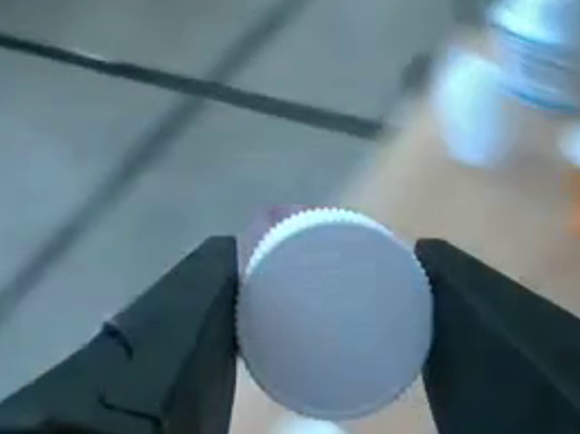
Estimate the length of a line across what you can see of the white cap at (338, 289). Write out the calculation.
Physical size ≈ 2.7 cm
Opposite edges: (325, 420), (346, 210)
Size in pixels = √((346 - 325)² + (420 - 210)²) = 211 px
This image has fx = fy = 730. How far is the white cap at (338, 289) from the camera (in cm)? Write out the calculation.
Depth = focal length · physical size / size in pixels = 730 · 2.7 / 211 = 9.3 cm
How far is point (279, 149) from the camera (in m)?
2.057
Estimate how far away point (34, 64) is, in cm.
281.6
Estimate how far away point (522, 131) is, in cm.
45.1
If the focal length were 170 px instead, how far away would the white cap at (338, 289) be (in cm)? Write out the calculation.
Depth = focal length · physical size / size in pixels = 170 · 2.7 / 211 = 2.2 cm
